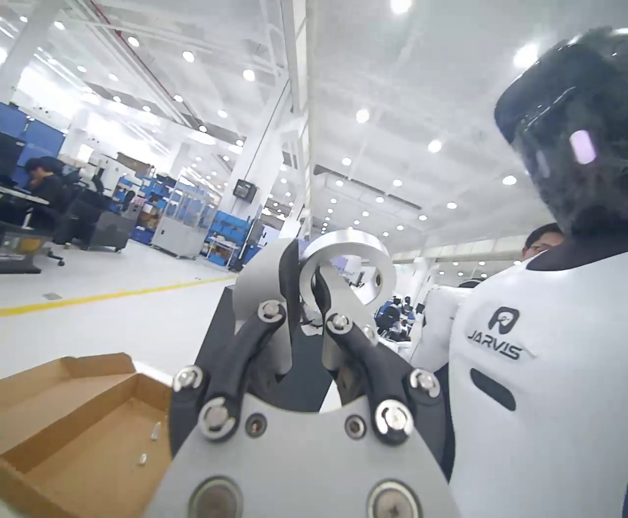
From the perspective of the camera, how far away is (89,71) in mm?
5244

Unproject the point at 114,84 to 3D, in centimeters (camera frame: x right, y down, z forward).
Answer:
(-497.2, -459.1, 559.5)

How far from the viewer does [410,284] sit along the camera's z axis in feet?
25.739

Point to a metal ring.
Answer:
(348,275)

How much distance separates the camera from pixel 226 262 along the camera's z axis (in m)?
6.887

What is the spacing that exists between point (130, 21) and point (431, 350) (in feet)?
22.750

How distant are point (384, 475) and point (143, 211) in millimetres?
7085

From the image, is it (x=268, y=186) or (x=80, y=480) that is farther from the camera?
(x=268, y=186)

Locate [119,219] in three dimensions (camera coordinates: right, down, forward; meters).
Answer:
(-3.204, -0.731, 3.896)

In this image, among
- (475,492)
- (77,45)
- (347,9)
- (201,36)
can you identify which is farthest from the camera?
(77,45)

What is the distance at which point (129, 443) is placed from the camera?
0.444 m

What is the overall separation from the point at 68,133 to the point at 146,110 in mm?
2160

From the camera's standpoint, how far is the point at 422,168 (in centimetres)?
546.4

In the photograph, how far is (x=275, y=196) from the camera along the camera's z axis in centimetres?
794.9

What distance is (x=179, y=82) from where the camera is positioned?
5494mm

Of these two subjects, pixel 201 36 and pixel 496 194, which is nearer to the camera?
pixel 201 36

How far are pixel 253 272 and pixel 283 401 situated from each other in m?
1.399

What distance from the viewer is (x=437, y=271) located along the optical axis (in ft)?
25.396
